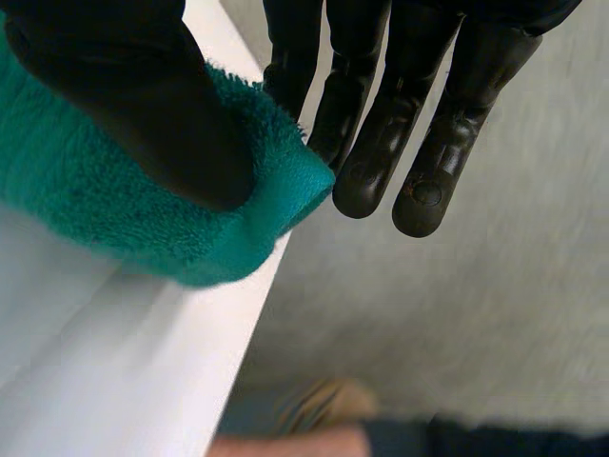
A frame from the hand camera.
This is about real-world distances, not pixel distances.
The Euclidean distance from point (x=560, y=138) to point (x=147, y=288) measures 59.4 cm.
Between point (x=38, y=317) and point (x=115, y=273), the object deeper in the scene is point (x=115, y=273).
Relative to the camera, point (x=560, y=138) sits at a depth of 54.7 cm.
